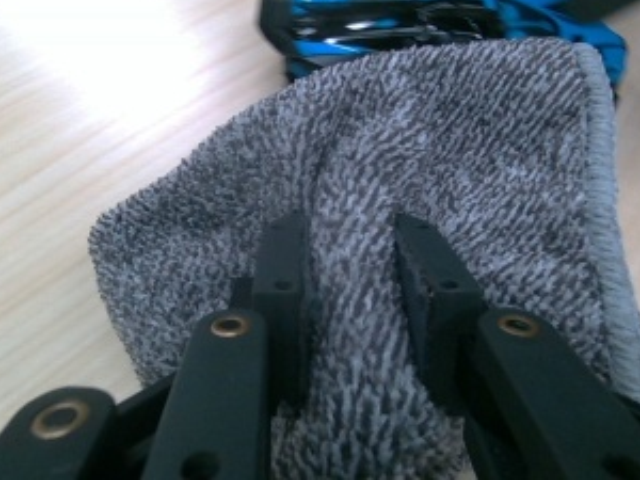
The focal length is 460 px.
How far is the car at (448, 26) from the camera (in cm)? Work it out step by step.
Real size ≈ 14.6 cm
Edge pixels: (259, 23), (613, 30)
Size in the image = √((613 − 259)² + (30 − 23)²) = 354 px
Distance from the camera = focal length × real size / size in the image = 460 × 14.6 / 354 = 19.0 cm
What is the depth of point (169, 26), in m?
0.235
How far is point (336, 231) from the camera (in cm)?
8.6
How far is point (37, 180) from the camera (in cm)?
18.3
